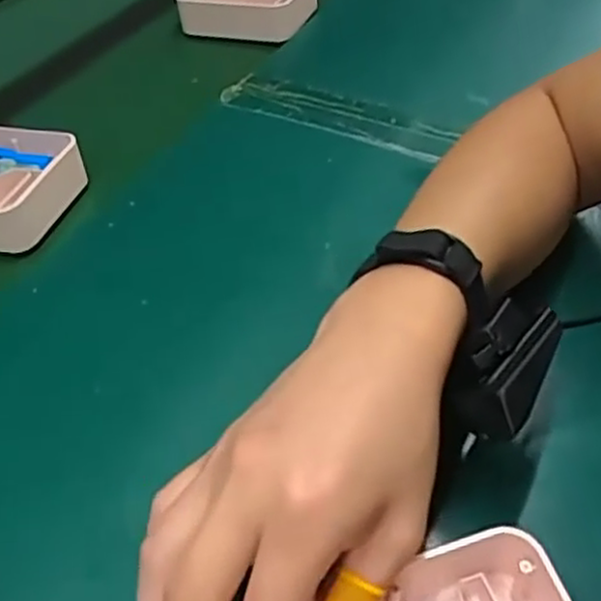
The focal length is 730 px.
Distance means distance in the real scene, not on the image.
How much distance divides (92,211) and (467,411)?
324 millimetres

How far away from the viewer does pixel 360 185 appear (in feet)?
1.75

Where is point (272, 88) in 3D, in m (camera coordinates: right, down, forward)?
(-0.024, -0.186, 0.621)

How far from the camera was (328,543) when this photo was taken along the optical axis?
0.823 ft

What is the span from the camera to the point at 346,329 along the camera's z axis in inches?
12.16

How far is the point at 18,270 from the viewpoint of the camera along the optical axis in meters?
0.49

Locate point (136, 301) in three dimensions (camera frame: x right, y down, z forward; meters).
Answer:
(-0.103, 0.000, 0.459)

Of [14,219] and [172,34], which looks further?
[172,34]

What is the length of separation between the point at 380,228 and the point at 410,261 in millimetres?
177

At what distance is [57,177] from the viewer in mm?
523

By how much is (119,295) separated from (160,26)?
41.7cm

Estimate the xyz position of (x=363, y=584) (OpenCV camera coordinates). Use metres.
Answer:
(0.022, 0.100, 0.275)

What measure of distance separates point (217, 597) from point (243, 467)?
42 millimetres

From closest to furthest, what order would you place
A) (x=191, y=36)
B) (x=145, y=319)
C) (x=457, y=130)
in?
(x=145, y=319) → (x=457, y=130) → (x=191, y=36)

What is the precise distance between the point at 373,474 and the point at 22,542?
0.20 meters

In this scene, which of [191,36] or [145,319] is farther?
[191,36]

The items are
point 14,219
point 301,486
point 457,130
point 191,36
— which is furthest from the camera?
point 191,36

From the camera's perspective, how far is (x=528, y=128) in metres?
0.41

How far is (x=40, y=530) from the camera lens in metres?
0.37

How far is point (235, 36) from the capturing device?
0.70 meters

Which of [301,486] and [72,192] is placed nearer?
[301,486]

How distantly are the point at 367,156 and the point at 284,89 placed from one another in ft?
0.37

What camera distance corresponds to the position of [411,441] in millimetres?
276
